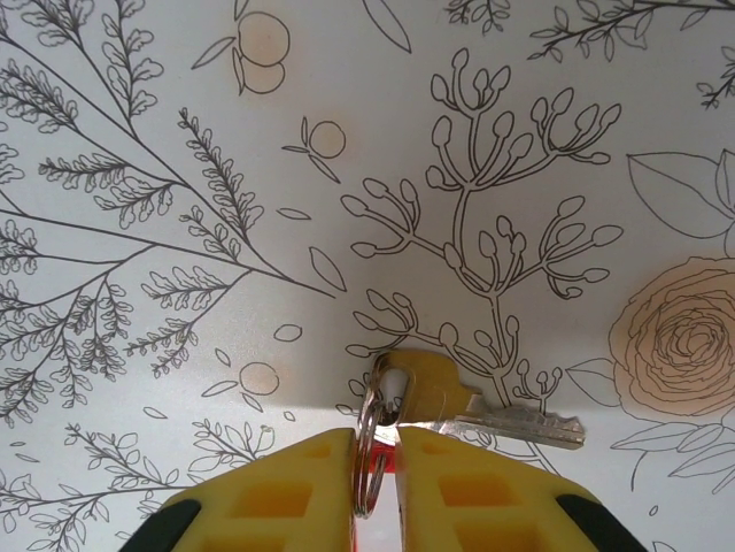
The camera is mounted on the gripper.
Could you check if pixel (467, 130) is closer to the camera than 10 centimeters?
yes
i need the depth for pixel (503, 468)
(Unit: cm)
7.0 centimeters
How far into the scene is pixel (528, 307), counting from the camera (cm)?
9.5 centimeters
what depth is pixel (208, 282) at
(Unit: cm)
9.5 centimeters
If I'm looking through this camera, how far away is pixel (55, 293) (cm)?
9.7 centimeters
